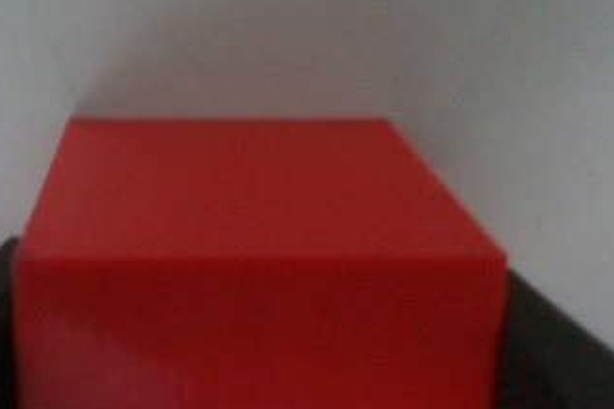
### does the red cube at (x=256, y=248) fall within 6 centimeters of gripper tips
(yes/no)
yes

